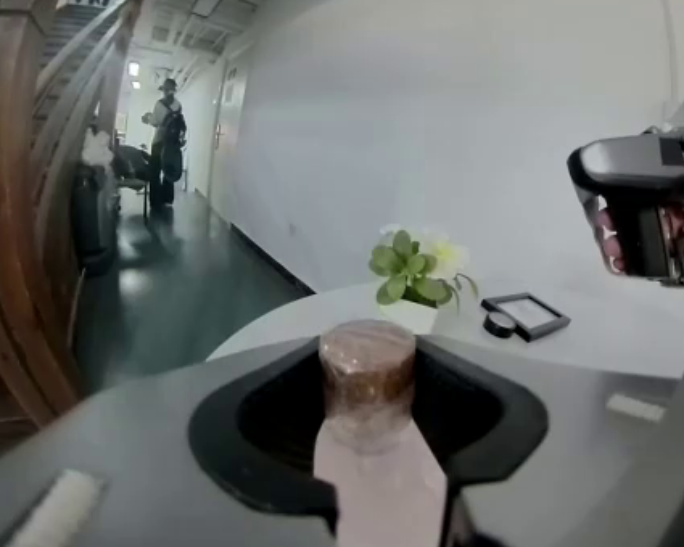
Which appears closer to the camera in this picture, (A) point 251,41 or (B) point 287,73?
(B) point 287,73

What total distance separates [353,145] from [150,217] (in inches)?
106.37

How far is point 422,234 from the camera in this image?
0.26m

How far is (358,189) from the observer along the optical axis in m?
1.21

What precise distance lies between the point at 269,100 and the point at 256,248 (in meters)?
1.34

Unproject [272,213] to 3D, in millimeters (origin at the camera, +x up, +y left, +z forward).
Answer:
(473, 567, 1897)

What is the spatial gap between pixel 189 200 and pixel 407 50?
12.543 ft

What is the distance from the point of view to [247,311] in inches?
58.35

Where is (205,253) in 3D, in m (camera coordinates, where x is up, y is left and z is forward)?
(0.140, 1.213, 2.041)

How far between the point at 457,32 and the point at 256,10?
282.7 centimetres

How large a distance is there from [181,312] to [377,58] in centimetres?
178.3

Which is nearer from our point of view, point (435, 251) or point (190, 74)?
point (435, 251)

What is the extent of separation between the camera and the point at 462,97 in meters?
0.71

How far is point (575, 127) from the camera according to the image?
1.566 ft

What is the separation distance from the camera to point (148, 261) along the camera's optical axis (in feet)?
5.65

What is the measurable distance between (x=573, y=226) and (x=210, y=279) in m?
2.07

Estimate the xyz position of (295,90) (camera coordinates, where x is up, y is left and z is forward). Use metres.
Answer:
(1.305, 0.377, 1.441)

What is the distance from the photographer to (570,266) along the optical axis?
61.5cm

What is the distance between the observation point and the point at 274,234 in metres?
1.94

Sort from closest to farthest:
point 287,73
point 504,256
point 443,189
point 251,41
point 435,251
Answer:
point 435,251 < point 504,256 < point 443,189 < point 287,73 < point 251,41

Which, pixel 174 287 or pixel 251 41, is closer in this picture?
pixel 174 287

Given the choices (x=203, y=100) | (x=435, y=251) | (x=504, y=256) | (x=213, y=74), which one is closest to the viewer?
(x=435, y=251)

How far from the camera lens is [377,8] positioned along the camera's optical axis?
0.82 m
